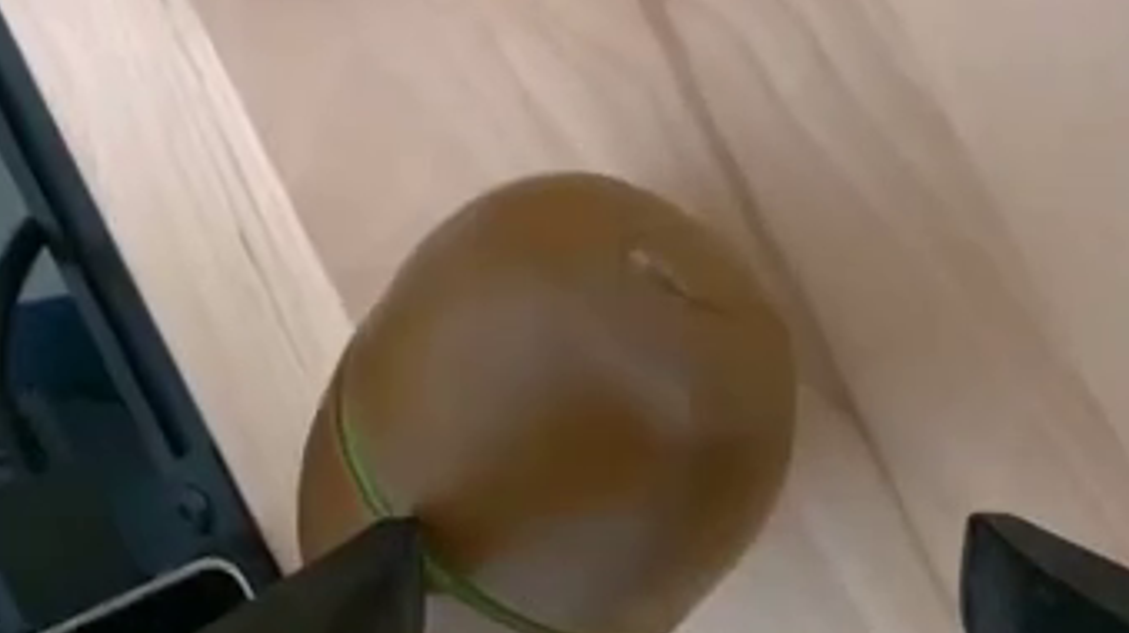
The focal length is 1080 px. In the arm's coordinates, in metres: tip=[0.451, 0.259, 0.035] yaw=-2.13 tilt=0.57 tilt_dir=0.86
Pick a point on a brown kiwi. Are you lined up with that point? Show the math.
Brown kiwi: at (551, 431)
Going straight down, the gripper lands at: (700, 551)
Offset right in the picture ≈ -0.013 m
Offset up in the picture ≈ 0.013 m
Picture right, in the arm's axes = (cos(yaw), sin(yaw)) = (cos(-2.13), sin(-2.13)) = (-0.531, -0.848)
Picture up, in the arm's axes = (-sin(yaw), cos(yaw)) = (0.848, -0.531)
Move = offset right × picture right + offset up × picture up = -0.013 × (-0.531, -0.848) + 0.013 × (0.848, -0.531) = (0.018, 0.004) m
Target = tip + move = (0.451, 0.259) + (0.018, 0.004) = (0.469, 0.263) m
Distance to move = √(0.018² + 0.004²) = 0.018 m
Lined up (within 0.02 m)? 0.018 < 0.02, so yes
